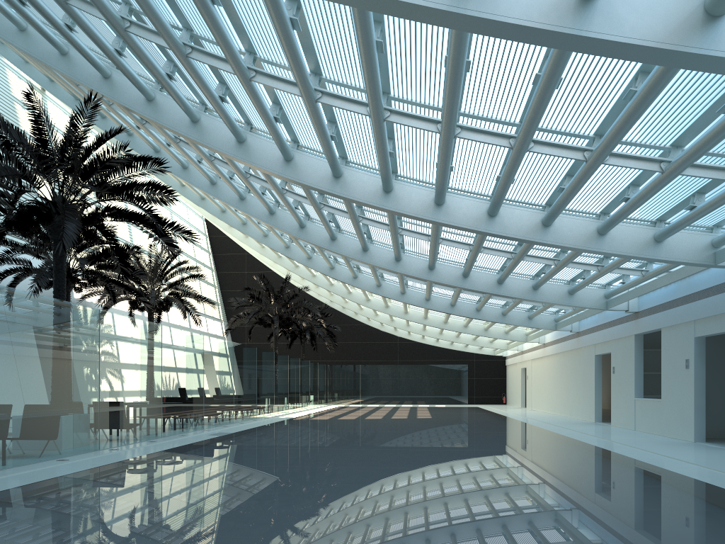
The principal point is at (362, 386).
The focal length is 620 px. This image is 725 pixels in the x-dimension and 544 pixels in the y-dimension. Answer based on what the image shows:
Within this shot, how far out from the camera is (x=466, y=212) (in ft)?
35.9

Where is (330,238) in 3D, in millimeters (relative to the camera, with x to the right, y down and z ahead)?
(-877, -4136, 17191)

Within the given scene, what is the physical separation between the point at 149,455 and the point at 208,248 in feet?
110

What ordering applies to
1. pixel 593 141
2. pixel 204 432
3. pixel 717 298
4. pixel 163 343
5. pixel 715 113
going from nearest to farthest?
pixel 715 113, pixel 593 141, pixel 717 298, pixel 163 343, pixel 204 432

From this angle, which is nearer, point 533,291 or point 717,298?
point 717,298

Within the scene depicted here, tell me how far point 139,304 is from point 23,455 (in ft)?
52.8

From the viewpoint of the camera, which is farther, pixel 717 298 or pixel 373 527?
pixel 717 298

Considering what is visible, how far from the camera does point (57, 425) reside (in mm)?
10226

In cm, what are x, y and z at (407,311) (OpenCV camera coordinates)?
(209, -351, 2869)

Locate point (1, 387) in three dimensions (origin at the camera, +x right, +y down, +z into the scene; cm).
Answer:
(-517, 1, 883)

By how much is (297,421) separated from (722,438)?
13080mm

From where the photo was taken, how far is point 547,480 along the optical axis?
8154 millimetres

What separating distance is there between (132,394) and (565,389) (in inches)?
698

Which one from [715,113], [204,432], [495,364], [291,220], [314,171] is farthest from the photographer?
[495,364]

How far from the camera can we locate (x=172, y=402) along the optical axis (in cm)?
1501

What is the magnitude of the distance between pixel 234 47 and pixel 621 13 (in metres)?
4.75

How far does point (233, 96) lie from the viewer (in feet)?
33.6

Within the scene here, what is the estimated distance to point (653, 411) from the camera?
15.6m

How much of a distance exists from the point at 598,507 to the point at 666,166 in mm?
4492

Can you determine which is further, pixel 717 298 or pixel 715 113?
pixel 717 298

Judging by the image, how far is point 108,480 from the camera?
8.16 metres

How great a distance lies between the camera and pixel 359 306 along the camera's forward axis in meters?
34.3

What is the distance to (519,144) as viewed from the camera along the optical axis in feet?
25.4
